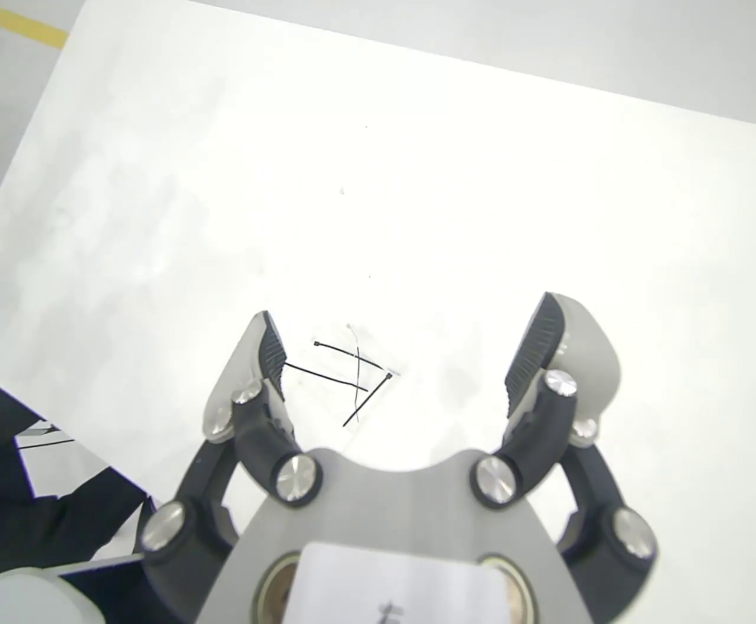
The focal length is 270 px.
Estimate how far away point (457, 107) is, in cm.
29.2
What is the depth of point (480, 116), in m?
0.287
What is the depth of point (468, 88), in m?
0.292
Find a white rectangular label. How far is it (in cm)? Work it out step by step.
Pixel: (339, 584)
Opposite edges: (293, 583), (505, 583)
Apparent size = 505 - 293 = 212 px
True size ≈ 3.4 cm
Depth = focal length * true size / apparent size = 270 * 3.4 / 212 = 4.3 cm
